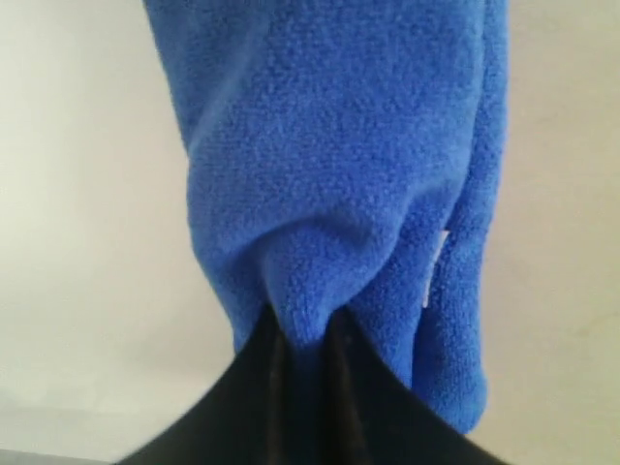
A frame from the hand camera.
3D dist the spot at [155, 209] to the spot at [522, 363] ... 13 centimetres.
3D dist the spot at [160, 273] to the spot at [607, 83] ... 15 centimetres.
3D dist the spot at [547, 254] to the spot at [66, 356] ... 20 centimetres.
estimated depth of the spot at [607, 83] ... 12 centimetres.
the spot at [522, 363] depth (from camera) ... 14 centimetres.
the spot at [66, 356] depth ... 21 centimetres.
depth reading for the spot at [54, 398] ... 22 centimetres.
